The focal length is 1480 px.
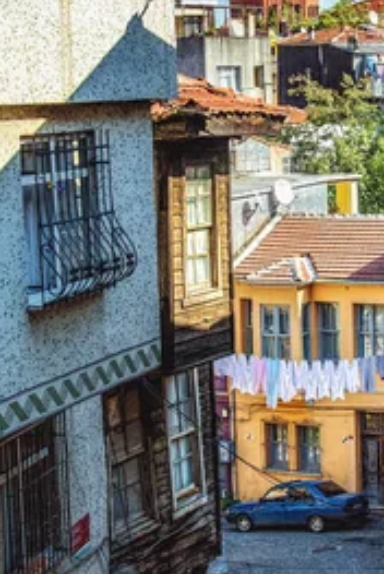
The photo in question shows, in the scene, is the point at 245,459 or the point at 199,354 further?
the point at 245,459

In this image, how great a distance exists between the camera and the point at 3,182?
12.7m

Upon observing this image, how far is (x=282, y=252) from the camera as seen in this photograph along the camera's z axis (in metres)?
38.1

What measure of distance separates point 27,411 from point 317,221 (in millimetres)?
26847

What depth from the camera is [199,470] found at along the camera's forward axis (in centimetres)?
1903

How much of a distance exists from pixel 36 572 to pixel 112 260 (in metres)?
3.13

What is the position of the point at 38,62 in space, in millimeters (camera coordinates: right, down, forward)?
(-1353, -1978, 13039)

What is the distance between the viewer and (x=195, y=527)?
1871 cm

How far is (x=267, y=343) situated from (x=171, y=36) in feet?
73.7

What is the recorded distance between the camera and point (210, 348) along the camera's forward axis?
710 inches

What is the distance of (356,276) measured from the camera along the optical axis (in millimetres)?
36781

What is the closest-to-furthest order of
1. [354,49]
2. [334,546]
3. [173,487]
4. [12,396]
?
[12,396] < [173,487] < [334,546] < [354,49]

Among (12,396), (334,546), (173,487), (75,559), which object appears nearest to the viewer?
(12,396)

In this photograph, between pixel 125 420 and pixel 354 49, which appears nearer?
pixel 125 420

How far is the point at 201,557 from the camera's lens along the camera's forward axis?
19.0 metres

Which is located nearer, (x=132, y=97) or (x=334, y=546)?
(x=132, y=97)

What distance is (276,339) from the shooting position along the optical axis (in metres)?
37.6

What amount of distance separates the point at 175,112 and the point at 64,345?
3528 millimetres

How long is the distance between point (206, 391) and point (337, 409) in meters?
18.1

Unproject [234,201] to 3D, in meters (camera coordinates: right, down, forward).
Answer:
(1.11, -2.22, 38.51)

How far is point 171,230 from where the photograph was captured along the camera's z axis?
17192 millimetres

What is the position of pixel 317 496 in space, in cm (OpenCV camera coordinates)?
(297, 495, 3509)

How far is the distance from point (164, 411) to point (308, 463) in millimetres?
20288
